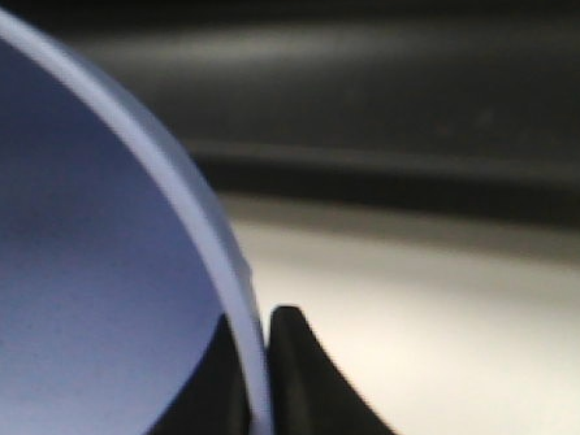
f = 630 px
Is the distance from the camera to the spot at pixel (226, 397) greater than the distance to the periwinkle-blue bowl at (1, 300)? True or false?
False.
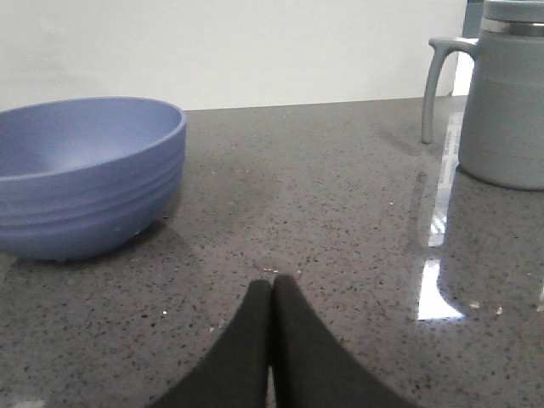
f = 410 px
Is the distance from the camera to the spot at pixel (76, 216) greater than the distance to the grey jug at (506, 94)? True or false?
False.
